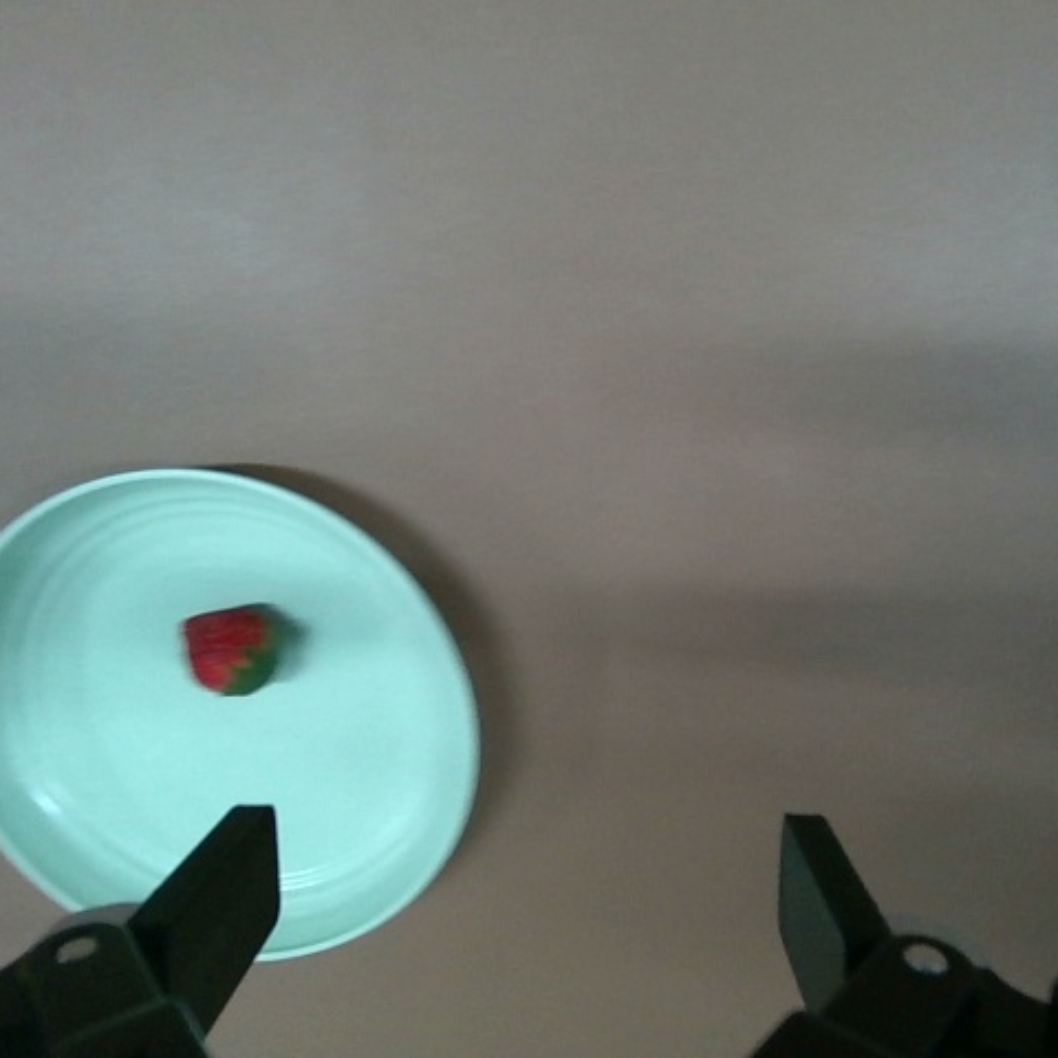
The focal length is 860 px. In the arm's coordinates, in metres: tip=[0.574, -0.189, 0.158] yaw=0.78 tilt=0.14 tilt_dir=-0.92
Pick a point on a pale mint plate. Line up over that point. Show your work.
Pale mint plate: at (49, 772)
Where the gripper would land: (564, 605)
Offset right in the image ~ -0.208 m
Offset up in the image ~ -0.066 m
Image right, in the arm's axes = (cos(yaw), sin(yaw)) = (cos(0.78), sin(0.78)) = (0.711, 0.703)
Image up, in the arm's axes = (-sin(yaw), cos(yaw)) = (-0.703, 0.711)
Move = offset right * image right + offset up * image up = -0.208 * (0.711, 0.703) + (-0.066) * (-0.703, 0.711) = (-0.101, -0.193) m
New position = tip + move = (0.574, -0.189) + (-0.101, -0.193) = (0.473, -0.382) m
Length of the move = sqrt((-0.101)**2 + (-0.193)**2) = 0.218 m
Lined up before moving (within 0.02 m)? 0.218 >= 0.02, so no
